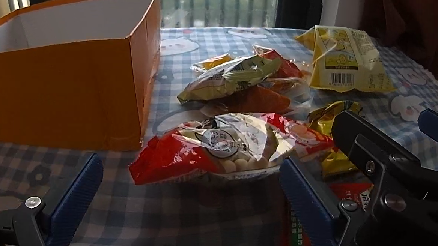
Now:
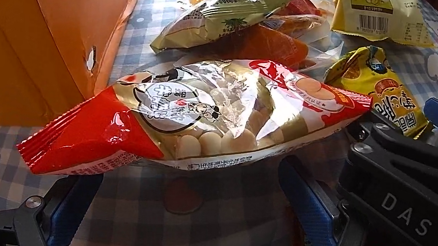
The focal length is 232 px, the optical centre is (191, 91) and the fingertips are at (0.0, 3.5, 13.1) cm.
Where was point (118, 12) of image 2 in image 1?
[150, 70]
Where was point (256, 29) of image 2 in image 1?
[255, 88]
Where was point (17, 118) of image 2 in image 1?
[68, 143]
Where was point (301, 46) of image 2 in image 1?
[285, 99]
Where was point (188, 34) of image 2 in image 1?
[210, 90]
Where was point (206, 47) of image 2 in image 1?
[220, 100]
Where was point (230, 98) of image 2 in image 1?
[251, 138]
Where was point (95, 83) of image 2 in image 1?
[143, 122]
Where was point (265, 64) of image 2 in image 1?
[271, 116]
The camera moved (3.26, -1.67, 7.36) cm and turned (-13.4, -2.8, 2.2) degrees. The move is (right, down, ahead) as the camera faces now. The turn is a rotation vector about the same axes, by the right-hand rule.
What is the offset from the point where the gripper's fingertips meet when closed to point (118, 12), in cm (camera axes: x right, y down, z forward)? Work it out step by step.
Match in image 1: (150, 70)
Lens distortion: too large to triangulate
Estimated depth ≈ 20.8 cm
Right of the camera ≈ -7.1 cm
Down from the camera ≈ -7.7 cm
From the fingertips = (right, down, depth) - fingertips = (-7.1, -7.7, 20.8) - (0.0, 3.5, 13.1) = (-7.1, -11.2, 7.7) cm
Between the fingers? no
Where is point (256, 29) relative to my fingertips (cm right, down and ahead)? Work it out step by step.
Match in image 1: (255, 88)
Lens distortion: small
Without the rotation = (255, 88) rotated by (13.4, 2.8, -2.2) degrees = (268, 29)
Disparity in x = 268 - 256 = 12 px
Pixels from centre = 268 - 191 = 77 px
Depth = (focal length * move right - pixels from centre * move ahead) / disparity = (232 * 3.26 - 77 * 7.36) / 12 = (756.32 - 566.72) / 12 = 189.6 / 12 = 15.8 cm
Right of the camera ≈ 4.7 cm
Down from the camera ≈ -4.5 cm
From the fingertips = (right, down, depth) - fingertips = (4.7, -4.5, 15.8) - (0.0, 3.5, 13.1) = (4.7, -8.0, 2.7) cm
Between the fingers? no
